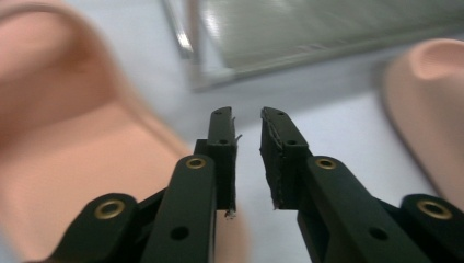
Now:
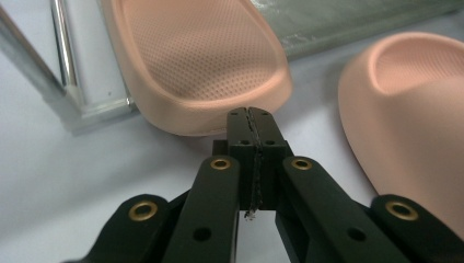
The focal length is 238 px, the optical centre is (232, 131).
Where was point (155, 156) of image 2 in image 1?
[251, 112]
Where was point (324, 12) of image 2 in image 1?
[371, 21]
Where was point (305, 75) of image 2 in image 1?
[357, 67]
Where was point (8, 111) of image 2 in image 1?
[145, 73]
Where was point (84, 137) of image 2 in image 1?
[200, 95]
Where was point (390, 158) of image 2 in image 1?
[424, 124]
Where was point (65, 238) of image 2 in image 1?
hidden
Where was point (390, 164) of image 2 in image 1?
[424, 129]
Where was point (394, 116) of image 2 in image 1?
[430, 94]
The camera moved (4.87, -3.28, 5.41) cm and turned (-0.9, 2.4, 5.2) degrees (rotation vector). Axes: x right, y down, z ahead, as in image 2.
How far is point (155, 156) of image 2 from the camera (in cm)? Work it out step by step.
In image 1: (251, 112)
Lens distortion: small
Without the rotation = (251, 112) rotated by (0.9, -2.4, -5.2) degrees = (239, 107)
Shift in x = 239 - 155 = 84 px
Pixels from centre = 239 - 232 = 7 px
Depth = (focal length * move right - pixels from centre * move ahead) / shift = (238 * 4.87 - 7 * 5.41) / 84 = (1159.06 - 37.87) / 84 = 1121.19 / 84 = 13.3 cm
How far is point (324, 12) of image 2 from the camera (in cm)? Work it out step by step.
In image 1: (371, 21)
Lens distortion: small
Without the rotation = (371, 21) rotated by (0.9, -2.4, -5.2) degrees = (349, 7)
Shift in x = 349 - 324 = 25 px
Pixels from centre = 349 - 232 = 117 px
Depth = (focal length * move right - pixels from centre * move ahead) / shift = (238 * 4.87 - 117 * 5.41) / 25 = (1159.06 - 632.97) / 25 = 526.09 / 25 = 21.0 cm
